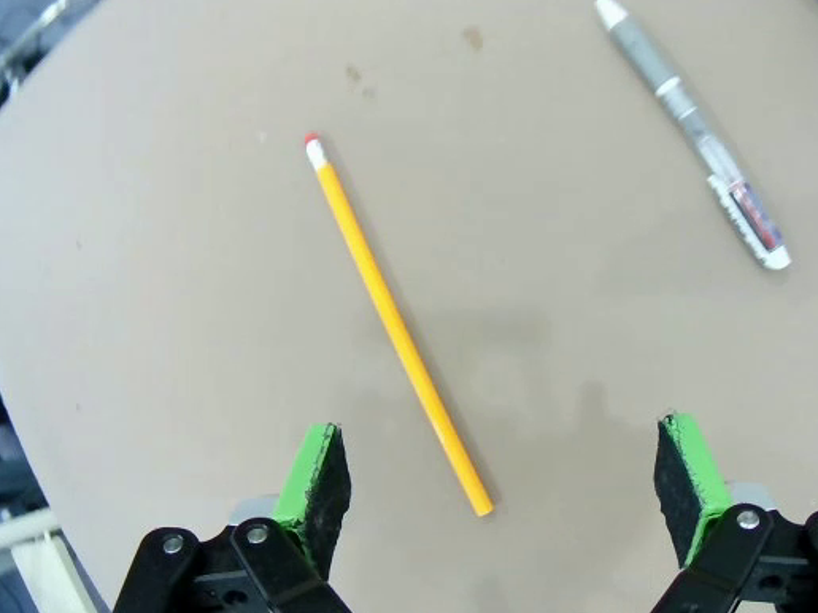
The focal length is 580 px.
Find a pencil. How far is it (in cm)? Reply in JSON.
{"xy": [394, 316], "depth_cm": 24.3}
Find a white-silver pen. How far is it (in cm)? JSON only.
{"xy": [694, 131], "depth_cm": 22.8}
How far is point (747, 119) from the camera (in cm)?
23.0
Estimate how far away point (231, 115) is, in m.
0.263
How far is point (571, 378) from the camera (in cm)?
23.6
